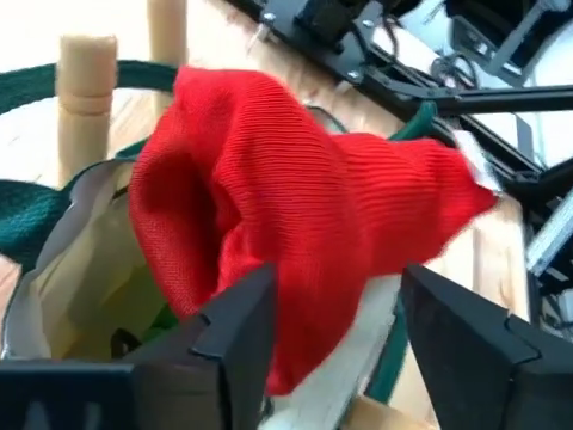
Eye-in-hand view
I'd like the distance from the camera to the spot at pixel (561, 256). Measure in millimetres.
roughly 577 mm
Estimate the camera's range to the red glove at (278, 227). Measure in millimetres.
roughly 107 mm
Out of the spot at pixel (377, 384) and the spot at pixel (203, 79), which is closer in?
the spot at pixel (203, 79)
